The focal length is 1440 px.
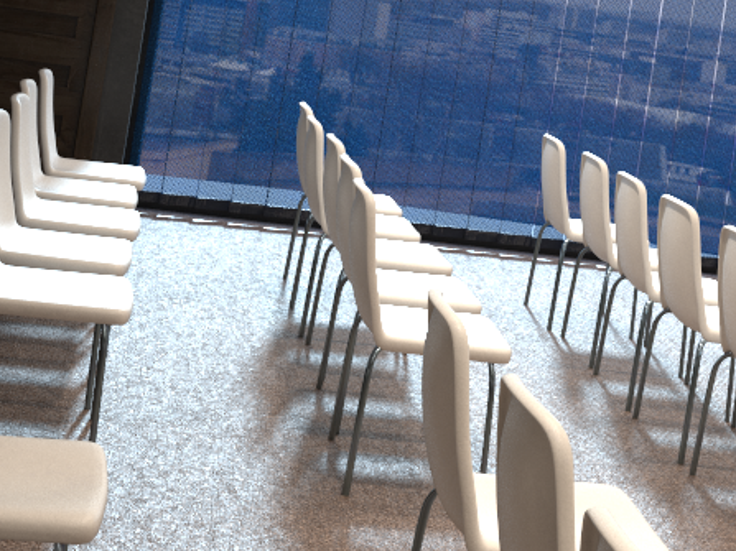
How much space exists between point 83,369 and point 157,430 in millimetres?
653

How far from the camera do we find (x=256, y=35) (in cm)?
855

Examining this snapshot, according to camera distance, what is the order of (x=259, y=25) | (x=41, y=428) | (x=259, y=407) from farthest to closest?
(x=259, y=25) > (x=259, y=407) > (x=41, y=428)

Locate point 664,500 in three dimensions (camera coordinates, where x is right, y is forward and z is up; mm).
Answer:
(969, 4929, -718)

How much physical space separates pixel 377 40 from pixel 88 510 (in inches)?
237

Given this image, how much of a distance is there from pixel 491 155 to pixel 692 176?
1309 mm

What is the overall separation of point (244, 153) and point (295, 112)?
38 centimetres

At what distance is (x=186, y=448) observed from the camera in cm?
480

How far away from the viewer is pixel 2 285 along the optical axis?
4.58 meters

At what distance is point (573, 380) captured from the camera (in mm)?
6254

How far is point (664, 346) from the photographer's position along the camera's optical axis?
280 inches

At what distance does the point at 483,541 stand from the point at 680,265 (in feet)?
8.37

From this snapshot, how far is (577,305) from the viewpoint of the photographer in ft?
25.5

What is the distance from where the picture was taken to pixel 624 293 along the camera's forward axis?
8.27 m

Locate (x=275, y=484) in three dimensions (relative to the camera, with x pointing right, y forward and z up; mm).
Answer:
(-270, 4598, -603)

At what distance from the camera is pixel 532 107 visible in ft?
29.0

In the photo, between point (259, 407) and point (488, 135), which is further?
point (488, 135)

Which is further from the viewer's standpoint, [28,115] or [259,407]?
[28,115]

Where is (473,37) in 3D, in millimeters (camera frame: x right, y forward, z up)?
(632, 8674, 1422)

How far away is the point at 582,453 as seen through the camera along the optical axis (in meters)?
5.30

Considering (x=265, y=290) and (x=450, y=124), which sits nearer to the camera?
(x=265, y=290)

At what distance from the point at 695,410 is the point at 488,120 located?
10.4 feet

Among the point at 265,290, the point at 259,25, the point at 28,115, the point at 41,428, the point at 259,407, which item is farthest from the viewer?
the point at 259,25
